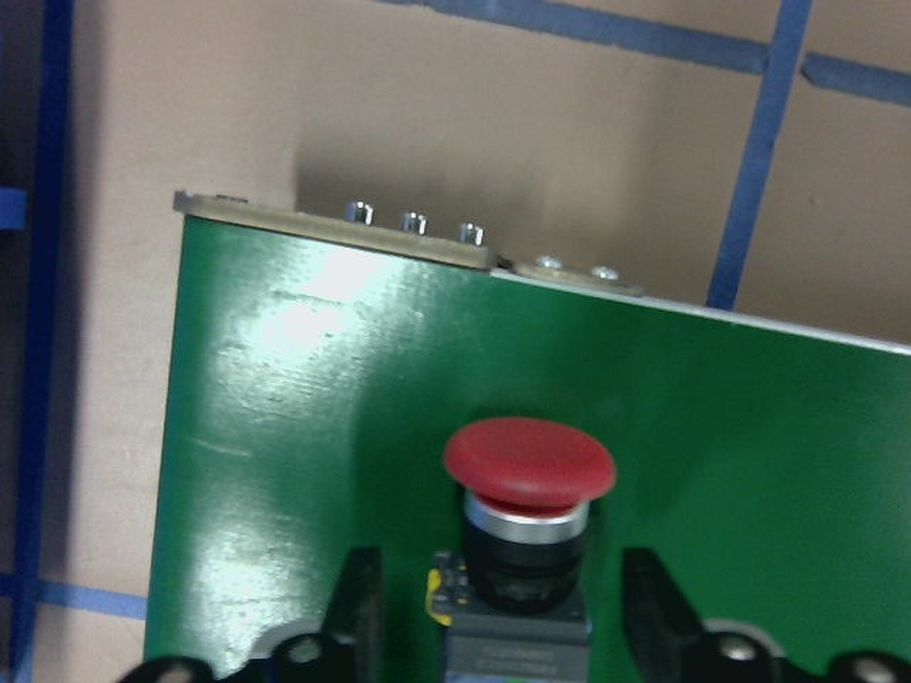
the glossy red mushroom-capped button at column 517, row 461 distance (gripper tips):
31 mm
